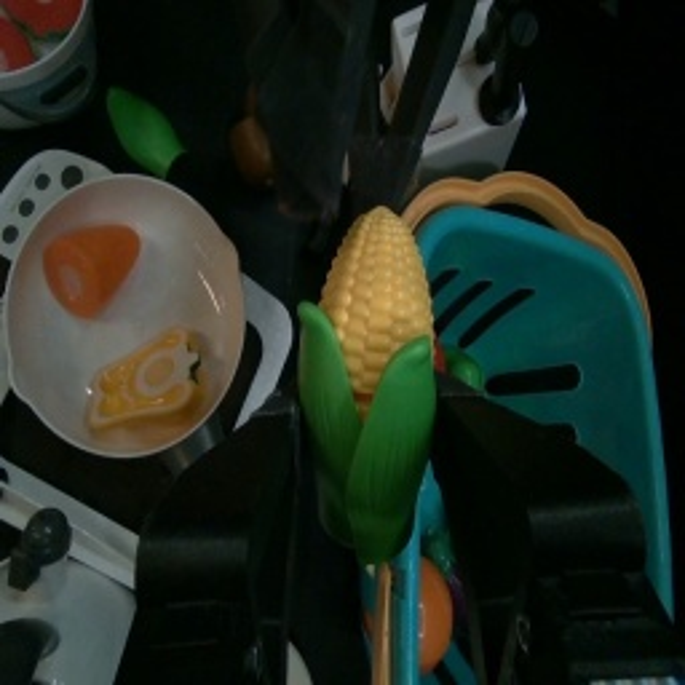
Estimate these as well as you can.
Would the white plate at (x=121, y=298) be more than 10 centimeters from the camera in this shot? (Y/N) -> Y
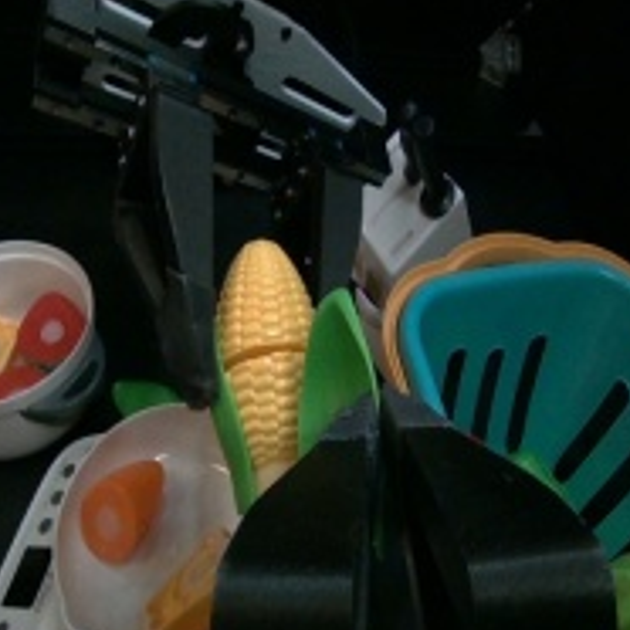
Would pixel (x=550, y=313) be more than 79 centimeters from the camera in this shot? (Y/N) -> N
